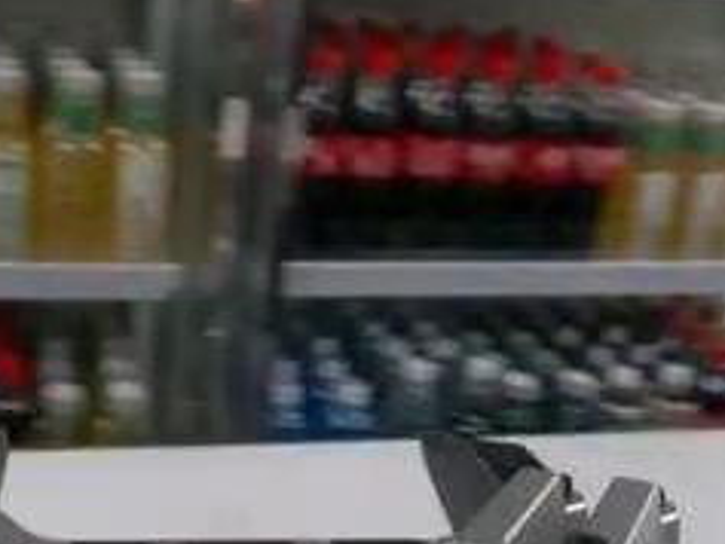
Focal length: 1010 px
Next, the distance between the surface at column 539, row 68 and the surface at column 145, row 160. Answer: 48.1 cm
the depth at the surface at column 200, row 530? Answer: 47.6 cm
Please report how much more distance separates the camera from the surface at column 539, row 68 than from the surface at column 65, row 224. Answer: 19.6 cm
